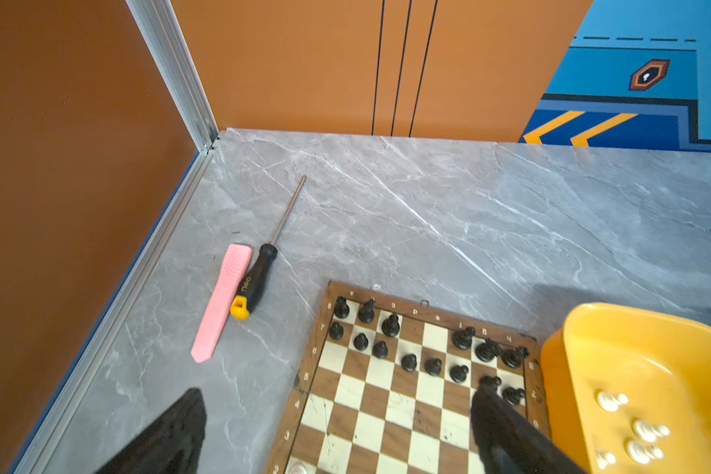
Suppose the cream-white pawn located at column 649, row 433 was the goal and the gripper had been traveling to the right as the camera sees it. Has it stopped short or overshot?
Stopped short.
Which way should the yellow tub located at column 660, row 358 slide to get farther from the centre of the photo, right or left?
Right.
